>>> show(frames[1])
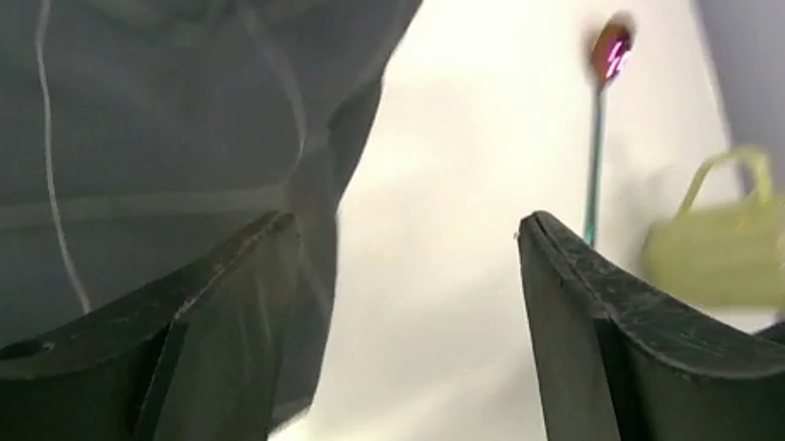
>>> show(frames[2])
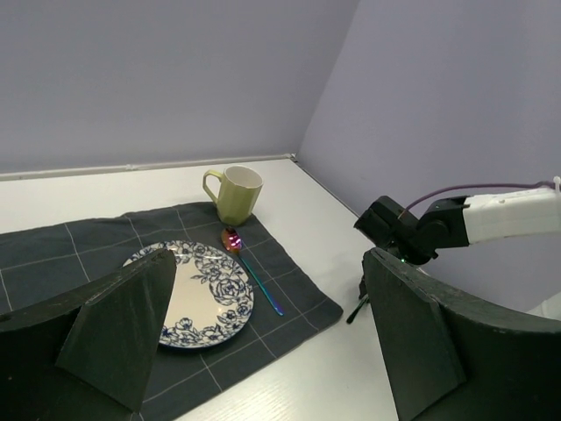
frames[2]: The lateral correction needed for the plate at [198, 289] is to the left.
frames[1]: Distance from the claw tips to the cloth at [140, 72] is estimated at 18.9 centimetres.
